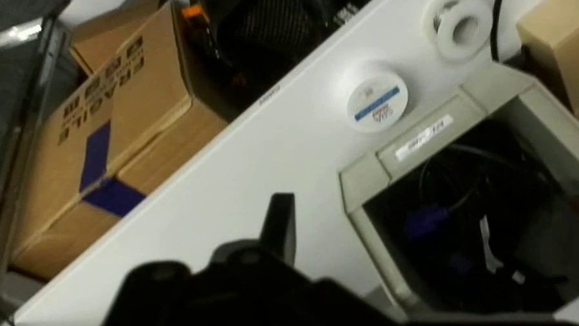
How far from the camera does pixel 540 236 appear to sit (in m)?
0.432

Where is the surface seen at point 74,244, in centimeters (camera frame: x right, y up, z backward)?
(-27.1, -10.5, -62.7)

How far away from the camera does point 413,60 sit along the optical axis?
0.454 m

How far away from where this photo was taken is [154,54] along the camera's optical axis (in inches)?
27.49

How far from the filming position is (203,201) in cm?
49.9

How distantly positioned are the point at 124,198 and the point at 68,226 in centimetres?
7.8

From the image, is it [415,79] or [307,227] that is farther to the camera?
[307,227]

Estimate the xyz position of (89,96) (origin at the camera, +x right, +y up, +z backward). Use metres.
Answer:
(-0.306, 0.101, -0.772)

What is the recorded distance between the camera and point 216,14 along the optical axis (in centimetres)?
60.8

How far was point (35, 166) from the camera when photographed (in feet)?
2.449

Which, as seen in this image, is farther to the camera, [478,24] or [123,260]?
[123,260]

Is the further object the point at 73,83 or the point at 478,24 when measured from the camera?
the point at 73,83

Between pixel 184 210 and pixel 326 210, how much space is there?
15.5cm

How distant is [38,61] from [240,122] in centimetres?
74.1

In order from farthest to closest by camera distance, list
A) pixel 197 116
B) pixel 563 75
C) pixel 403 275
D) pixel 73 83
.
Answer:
pixel 73 83
pixel 197 116
pixel 563 75
pixel 403 275

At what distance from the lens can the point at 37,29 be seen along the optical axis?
116.4 centimetres

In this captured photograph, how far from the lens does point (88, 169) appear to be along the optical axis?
2.049 ft

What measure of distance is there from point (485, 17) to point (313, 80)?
0.568ft

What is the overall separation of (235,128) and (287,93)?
0.060 meters

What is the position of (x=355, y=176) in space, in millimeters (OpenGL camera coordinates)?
(65, -14, -456)

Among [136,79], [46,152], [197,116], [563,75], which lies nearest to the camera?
[563,75]

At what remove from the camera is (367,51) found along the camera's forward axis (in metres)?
0.441

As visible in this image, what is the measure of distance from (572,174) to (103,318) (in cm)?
51.2
